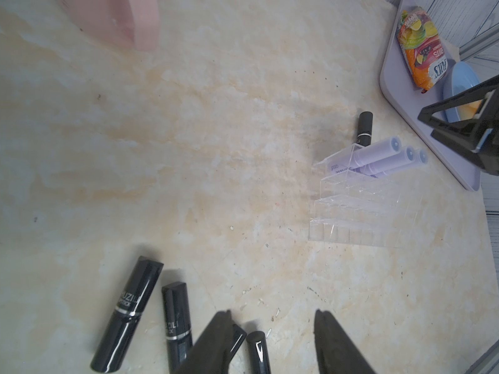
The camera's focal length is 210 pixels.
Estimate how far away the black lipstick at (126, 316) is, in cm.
14.8
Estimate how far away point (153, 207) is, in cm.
18.6
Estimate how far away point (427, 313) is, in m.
0.364
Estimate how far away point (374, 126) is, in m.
0.352
